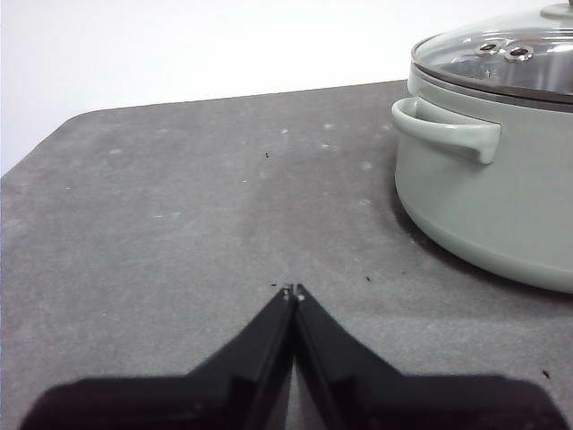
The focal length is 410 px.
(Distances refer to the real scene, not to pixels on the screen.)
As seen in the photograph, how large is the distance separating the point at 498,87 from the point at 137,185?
380mm

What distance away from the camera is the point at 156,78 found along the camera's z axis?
71.3 cm

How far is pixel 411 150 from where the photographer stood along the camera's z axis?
30.9cm

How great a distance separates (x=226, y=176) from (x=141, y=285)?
7.38 inches

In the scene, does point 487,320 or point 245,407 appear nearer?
point 245,407

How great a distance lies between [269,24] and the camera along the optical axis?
0.692m

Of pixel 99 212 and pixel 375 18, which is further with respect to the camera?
pixel 375 18

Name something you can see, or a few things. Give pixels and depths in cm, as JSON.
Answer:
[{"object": "bare dark table", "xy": [180, 206], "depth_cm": 42.1}]

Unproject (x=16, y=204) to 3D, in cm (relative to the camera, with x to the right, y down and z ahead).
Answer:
(-30.5, -1.2, 45.0)

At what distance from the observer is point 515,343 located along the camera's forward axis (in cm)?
25.0

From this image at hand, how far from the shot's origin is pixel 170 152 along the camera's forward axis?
0.546m

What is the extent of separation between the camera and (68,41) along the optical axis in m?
0.668

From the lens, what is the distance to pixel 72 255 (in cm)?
36.0

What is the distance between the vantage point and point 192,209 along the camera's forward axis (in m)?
0.416

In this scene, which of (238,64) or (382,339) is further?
(238,64)

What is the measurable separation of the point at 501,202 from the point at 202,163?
35.6 centimetres

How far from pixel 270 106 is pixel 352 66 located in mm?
185

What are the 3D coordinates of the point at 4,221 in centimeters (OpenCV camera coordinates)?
(-29.8, 0.6, 42.1)
